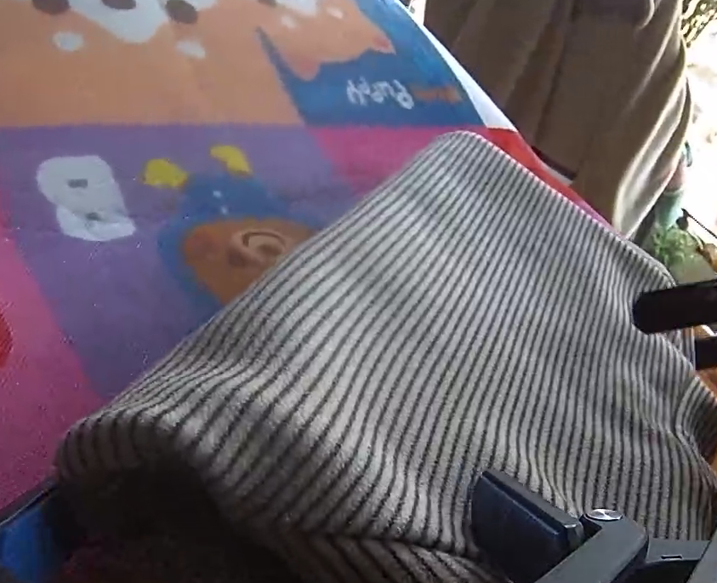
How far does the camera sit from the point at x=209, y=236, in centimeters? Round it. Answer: Maybe 27 centimeters.
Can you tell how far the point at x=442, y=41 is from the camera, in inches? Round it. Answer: The camera is 47 inches from the point at x=442, y=41.
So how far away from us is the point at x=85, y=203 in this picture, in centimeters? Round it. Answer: Somewhere near 25 centimeters.
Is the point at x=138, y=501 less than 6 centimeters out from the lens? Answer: No
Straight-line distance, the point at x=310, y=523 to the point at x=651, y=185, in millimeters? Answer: Roughly 1301 millimeters.
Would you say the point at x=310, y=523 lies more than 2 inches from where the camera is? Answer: Yes
